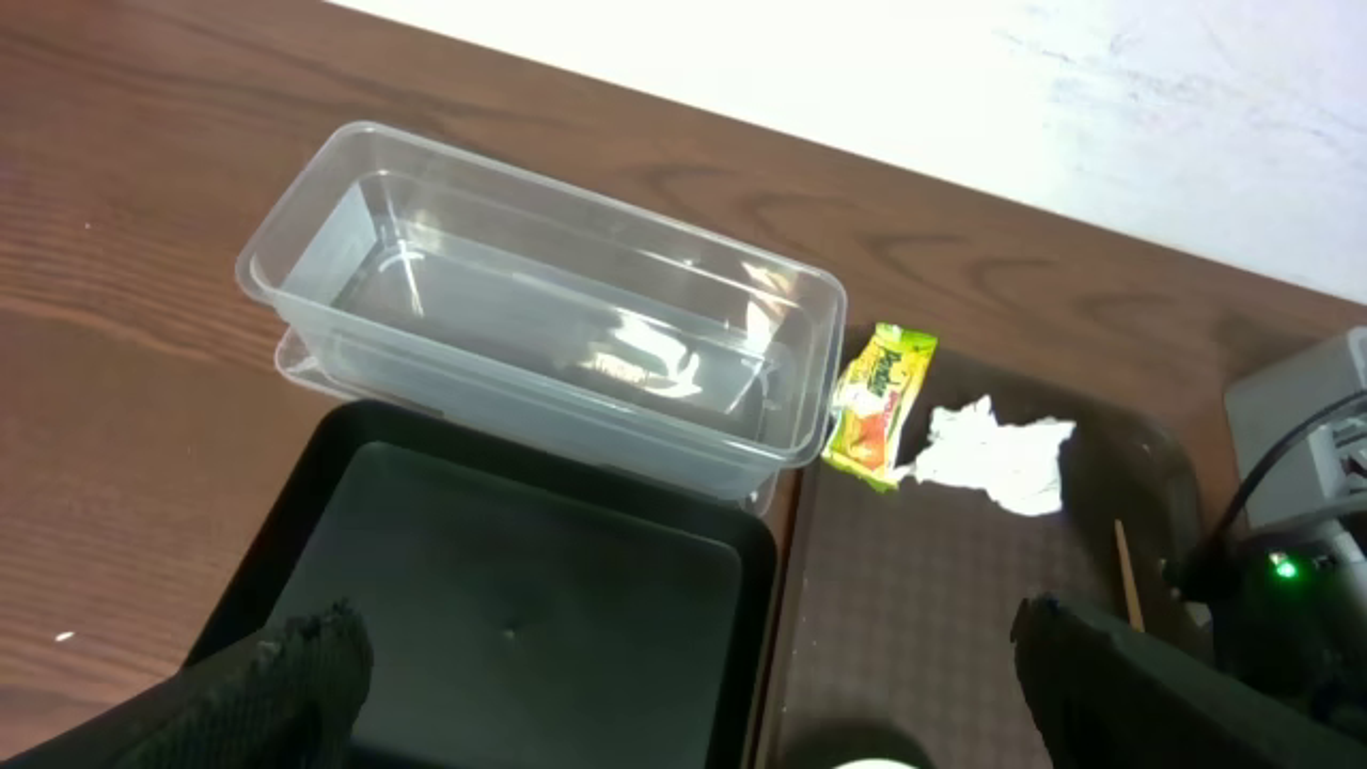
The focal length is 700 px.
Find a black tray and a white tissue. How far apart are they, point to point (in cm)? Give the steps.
Black tray: pixel (558, 588), depth ≈ 40.2 cm
White tissue: pixel (985, 456), depth ≈ 48.0 cm
Difference across the image ≈ 29.0 cm
Depth difference = 48.0 − 40.2 = 7.8 cm
Distance = √(difference across the image² + depth difference²) = √(29.0² + 7.8²) = 30.0 cm
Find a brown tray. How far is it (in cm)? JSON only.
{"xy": [919, 567], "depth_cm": 45.3}
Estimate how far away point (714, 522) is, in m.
0.425
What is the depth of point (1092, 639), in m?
0.080
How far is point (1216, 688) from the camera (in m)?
0.066
